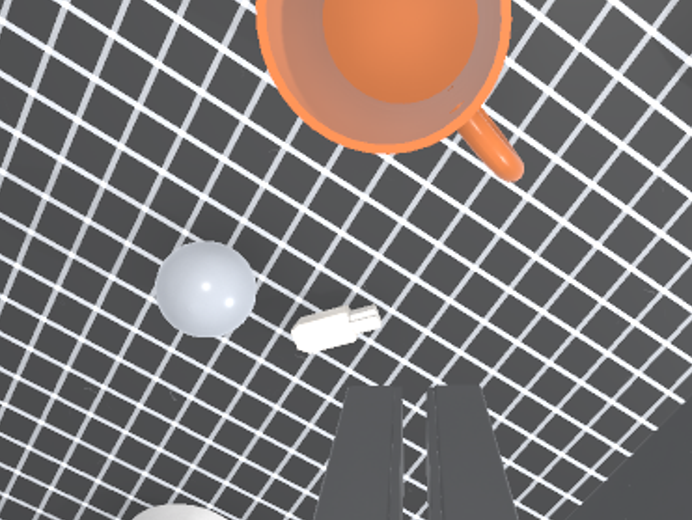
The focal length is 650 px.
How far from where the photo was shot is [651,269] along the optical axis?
329 millimetres

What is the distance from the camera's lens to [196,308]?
31.4 cm

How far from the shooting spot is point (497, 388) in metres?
0.364

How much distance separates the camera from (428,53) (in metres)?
0.305

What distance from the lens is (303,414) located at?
0.386 metres

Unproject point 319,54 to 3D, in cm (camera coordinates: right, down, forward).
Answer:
(-1.0, -8.6, 28.6)

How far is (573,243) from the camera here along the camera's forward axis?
0.330 metres

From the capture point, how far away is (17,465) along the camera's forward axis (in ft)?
1.391

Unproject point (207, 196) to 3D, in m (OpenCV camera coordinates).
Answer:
(-0.070, -0.031, 0.347)

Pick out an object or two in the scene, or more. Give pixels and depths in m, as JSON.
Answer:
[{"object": "plug", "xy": [334, 327], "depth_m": 0.350}, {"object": "mug", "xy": [388, 19], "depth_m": 0.303}, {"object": "ball", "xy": [206, 289], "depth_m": 0.313}]

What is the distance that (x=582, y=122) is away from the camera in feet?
1.016
